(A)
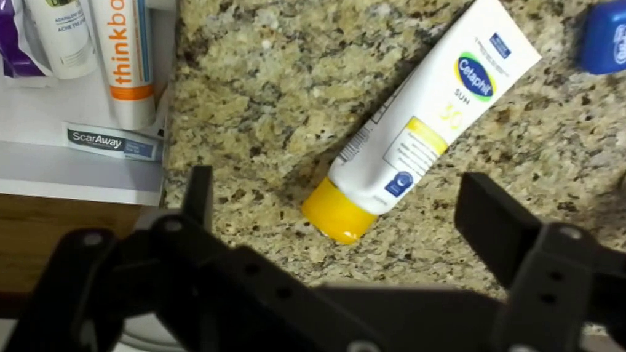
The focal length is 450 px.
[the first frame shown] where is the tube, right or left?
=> right
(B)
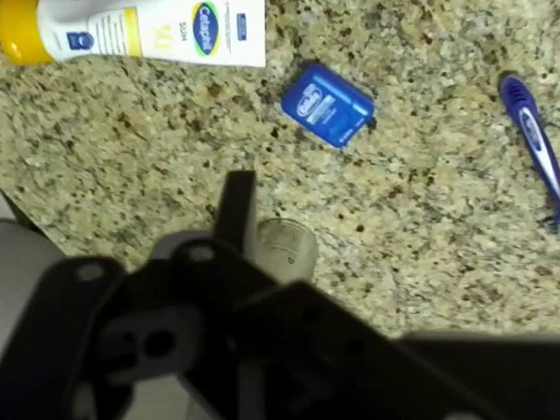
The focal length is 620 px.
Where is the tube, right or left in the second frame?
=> left
